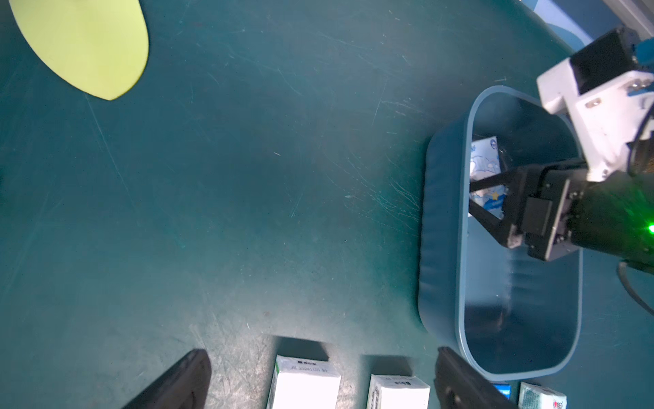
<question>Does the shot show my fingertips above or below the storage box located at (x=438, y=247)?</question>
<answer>The fingertips appear below the storage box located at (x=438, y=247) in the shot.</answer>
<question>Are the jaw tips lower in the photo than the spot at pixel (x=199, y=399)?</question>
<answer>No.</answer>
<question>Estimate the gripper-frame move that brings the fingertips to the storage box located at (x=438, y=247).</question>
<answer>Move 108 mm right, 34 mm down and 117 mm forward.</answer>
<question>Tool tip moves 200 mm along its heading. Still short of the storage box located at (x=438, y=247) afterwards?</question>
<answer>no</answer>
